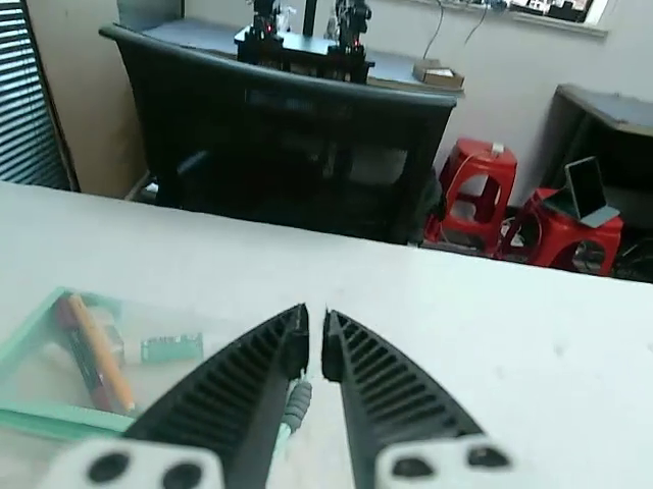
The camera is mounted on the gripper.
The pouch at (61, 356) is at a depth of 0.37 metres.
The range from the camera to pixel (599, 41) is 1.78 metres.
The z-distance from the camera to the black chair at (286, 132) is 0.64 metres.
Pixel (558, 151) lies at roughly 1.99 metres from the camera.
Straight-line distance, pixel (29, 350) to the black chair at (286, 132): 0.41 metres.
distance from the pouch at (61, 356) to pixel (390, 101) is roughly 0.44 metres
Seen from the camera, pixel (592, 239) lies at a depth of 1.51 metres.
